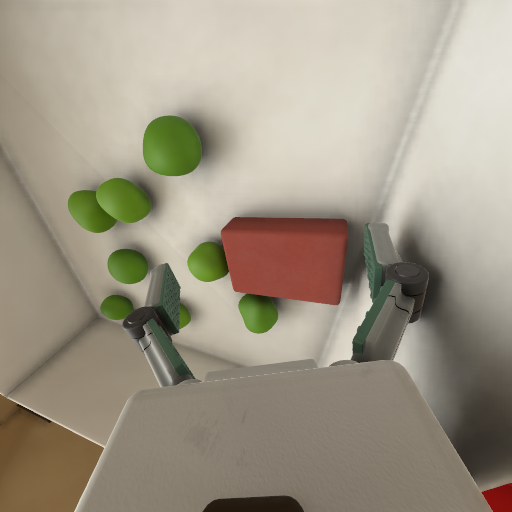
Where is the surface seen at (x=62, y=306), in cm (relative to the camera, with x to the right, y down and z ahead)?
(-40.2, 10.5, 45.1)

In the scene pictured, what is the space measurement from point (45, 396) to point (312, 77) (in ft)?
2.03

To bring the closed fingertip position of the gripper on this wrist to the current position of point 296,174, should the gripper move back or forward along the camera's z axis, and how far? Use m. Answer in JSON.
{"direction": "forward", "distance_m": 0.057}

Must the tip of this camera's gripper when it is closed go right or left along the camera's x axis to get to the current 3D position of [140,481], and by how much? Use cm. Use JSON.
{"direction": "left", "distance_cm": 3.0}

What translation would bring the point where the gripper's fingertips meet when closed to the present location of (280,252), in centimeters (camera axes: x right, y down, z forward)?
(1.9, -0.5, 6.5)

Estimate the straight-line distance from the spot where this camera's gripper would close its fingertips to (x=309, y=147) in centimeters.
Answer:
11.7

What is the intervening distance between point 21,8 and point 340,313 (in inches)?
18.63

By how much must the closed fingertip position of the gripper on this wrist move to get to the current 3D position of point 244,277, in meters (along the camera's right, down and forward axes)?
(-0.020, 0.024, 0.100)

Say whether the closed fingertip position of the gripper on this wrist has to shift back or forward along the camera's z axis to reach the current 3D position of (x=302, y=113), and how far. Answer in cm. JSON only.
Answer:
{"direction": "forward", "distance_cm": 2.9}

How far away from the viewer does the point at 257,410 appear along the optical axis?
0.05 metres

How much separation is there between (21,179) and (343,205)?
19.17 inches

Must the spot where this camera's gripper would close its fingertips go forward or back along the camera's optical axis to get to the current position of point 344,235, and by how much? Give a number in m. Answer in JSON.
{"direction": "forward", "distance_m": 0.037}

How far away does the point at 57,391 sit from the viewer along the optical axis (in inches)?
15.67

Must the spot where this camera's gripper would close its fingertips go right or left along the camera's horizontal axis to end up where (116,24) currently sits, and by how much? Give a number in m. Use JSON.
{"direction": "left", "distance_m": 0.130}

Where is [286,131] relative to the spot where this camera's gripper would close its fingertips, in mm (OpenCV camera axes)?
(22, -115, 40)

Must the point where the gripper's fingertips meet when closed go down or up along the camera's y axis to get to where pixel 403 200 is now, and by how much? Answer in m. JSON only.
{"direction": "up", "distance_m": 0.042}

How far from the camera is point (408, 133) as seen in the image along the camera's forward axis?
17.1cm

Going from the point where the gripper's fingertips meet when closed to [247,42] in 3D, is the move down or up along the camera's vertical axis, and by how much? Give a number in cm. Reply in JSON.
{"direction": "up", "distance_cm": 17.2}

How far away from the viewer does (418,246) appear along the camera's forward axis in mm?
121

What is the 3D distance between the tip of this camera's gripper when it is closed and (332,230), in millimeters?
83
